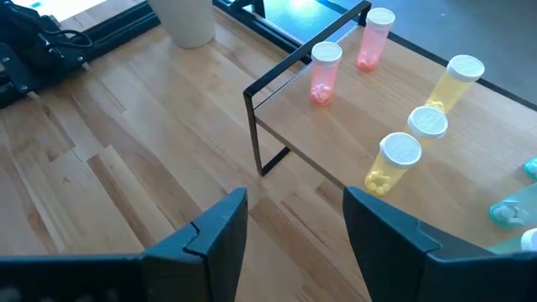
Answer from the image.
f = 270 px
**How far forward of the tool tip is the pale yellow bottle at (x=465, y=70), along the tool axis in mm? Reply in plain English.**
Approximately 139 mm.

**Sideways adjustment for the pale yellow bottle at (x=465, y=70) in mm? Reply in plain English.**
Approximately 149 mm right.

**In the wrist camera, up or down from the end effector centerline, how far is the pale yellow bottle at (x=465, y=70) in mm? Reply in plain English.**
40 mm up in the tool frame.

